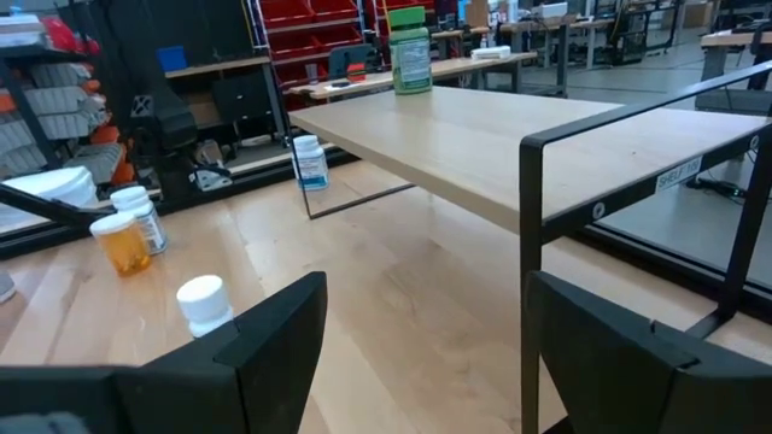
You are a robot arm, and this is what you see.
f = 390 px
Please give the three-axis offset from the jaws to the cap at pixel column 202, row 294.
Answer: 145 mm left, 94 mm down, 148 mm forward
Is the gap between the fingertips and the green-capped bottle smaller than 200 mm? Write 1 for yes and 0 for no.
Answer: 0
